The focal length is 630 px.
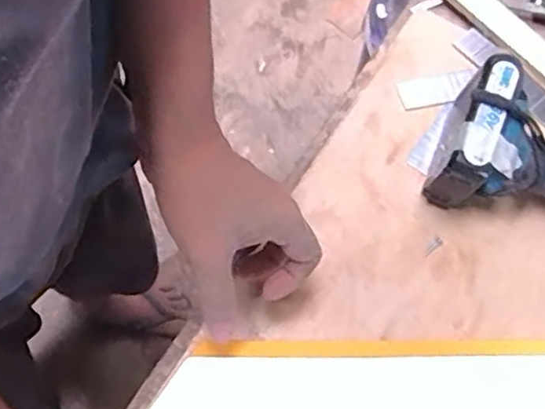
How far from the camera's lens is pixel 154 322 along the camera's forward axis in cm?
123.4

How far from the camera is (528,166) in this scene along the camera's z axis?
1.607 feet

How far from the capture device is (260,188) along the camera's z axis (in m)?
0.392

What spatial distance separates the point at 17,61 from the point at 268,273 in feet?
0.850

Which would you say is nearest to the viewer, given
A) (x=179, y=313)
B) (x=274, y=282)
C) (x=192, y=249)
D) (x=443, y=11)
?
(x=192, y=249)

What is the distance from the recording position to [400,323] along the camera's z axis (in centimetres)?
48.7

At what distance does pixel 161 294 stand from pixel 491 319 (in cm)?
87.1

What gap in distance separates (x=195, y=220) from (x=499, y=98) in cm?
25.2

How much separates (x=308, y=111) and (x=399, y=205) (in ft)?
3.335

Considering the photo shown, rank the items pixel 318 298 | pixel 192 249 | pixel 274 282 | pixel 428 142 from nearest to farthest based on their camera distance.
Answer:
pixel 192 249 < pixel 274 282 < pixel 318 298 < pixel 428 142

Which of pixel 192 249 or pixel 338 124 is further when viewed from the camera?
pixel 338 124

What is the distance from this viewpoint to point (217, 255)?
1.221 feet

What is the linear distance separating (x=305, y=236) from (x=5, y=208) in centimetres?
19.8

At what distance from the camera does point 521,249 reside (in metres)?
0.517

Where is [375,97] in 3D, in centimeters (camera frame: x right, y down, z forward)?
(9.0, -9.4, 56.5)

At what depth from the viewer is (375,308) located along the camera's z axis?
0.488 meters

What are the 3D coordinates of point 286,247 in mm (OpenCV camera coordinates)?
(8, 29, 420)

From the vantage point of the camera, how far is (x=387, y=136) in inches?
21.50

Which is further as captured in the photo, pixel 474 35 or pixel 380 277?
pixel 474 35

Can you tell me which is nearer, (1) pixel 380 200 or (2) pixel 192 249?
(2) pixel 192 249

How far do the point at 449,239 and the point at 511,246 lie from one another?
0.049 meters

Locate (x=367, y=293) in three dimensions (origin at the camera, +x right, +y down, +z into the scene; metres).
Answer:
(0.072, 0.068, 0.492)

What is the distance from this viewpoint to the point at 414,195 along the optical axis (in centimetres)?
53.2
